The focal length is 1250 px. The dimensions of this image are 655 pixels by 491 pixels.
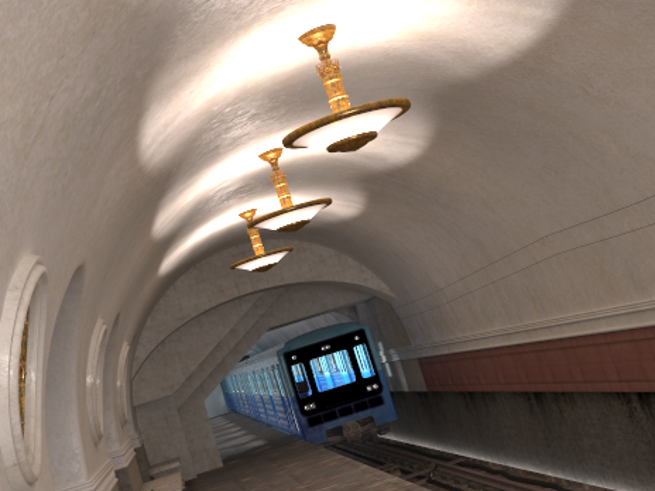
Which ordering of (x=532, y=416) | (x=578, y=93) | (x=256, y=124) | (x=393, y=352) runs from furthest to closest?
(x=393, y=352)
(x=532, y=416)
(x=256, y=124)
(x=578, y=93)

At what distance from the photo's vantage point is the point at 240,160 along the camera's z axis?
45.7 ft

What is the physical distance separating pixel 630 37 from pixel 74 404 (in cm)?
544

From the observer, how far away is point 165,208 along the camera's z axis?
43.6 feet

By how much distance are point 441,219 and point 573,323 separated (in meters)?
2.95

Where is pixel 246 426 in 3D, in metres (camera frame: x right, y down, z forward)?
(-2.60, 5.77, 39.97)

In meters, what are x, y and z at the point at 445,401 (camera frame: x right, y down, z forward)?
(2.20, 2.93, 23.83)

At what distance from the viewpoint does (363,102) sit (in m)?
12.5

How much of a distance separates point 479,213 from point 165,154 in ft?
20.4

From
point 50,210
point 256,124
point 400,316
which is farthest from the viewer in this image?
point 400,316

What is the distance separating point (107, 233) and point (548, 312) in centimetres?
713

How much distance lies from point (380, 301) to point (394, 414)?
2.80 metres

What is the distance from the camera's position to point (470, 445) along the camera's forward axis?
22.8 metres

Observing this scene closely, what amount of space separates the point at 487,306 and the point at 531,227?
3.88 meters

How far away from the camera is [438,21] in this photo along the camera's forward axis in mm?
9761

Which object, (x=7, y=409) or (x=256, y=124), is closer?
(x=7, y=409)

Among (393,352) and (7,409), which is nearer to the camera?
(7,409)

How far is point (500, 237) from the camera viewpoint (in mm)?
15799

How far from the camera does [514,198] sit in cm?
1421

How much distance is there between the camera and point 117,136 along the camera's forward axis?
7.92 meters

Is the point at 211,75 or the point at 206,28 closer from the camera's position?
the point at 206,28

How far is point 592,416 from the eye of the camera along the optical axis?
51.2 feet

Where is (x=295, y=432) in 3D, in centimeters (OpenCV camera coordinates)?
(-74, 429, 2892)
